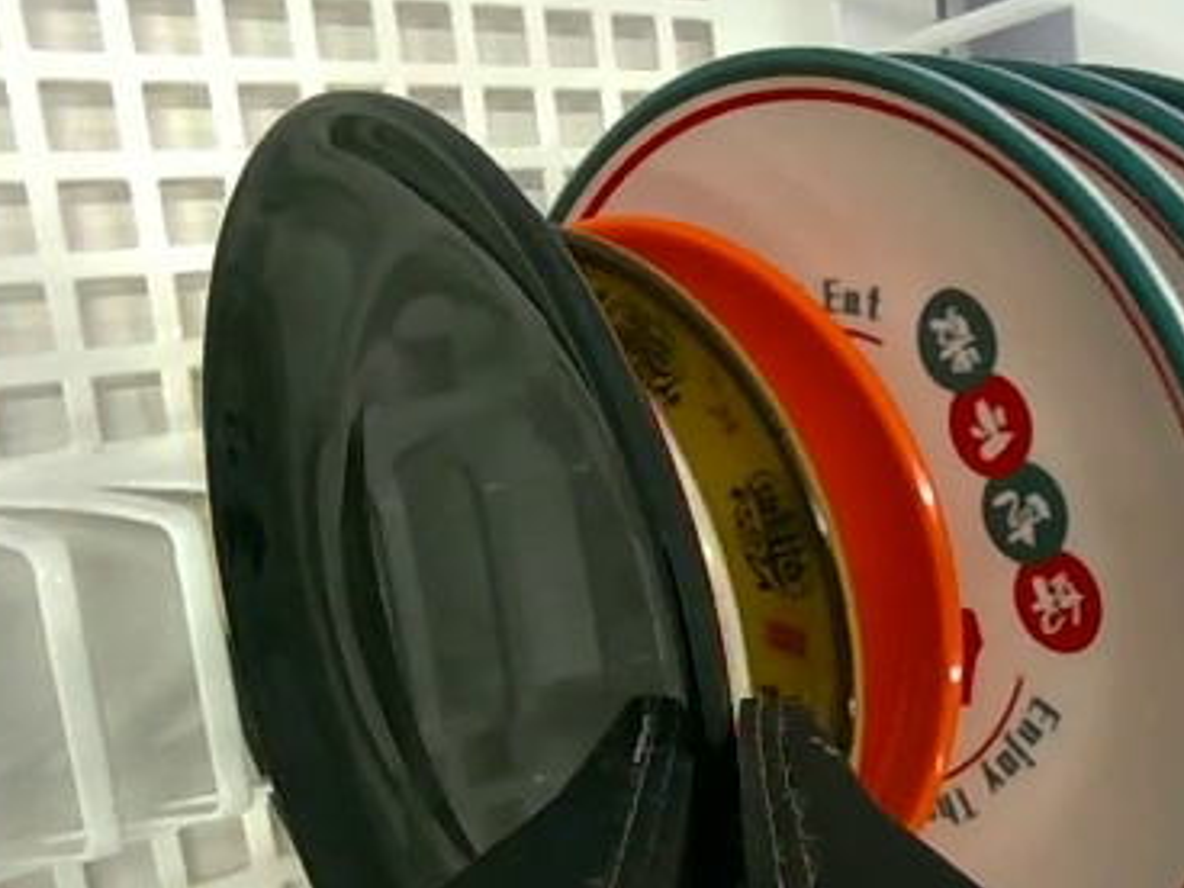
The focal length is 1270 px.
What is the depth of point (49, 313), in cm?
25.6
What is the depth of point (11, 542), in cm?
22.0
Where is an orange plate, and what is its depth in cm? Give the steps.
Pixel: (896, 558)
Endpoints: (690, 226), (953, 735)
Size in pixels = √((953 − 690)² + (735 − 226)²) = 573 px
Real size ≈ 10.1 cm
Depth = focal length × real size / size in pixels = 1270 × 10.1 / 573 = 22.4 cm
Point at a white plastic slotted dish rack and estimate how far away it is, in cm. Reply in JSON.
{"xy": [8, 17], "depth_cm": 24.8}
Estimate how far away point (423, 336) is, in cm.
17.8
